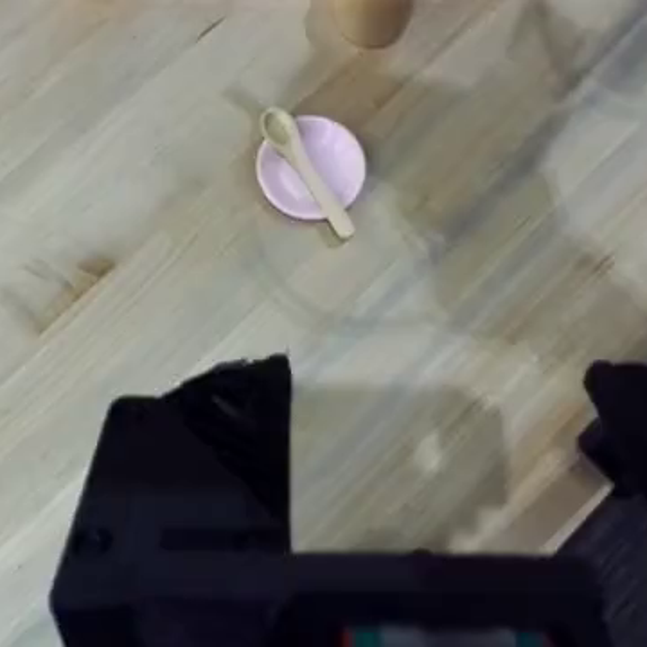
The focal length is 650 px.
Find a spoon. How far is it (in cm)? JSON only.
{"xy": [275, 124], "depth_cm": 48.3}
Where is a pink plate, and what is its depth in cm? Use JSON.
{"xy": [331, 144], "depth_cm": 48.1}
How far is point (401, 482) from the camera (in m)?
0.45
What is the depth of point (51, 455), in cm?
44.5
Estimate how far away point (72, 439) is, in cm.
44.8
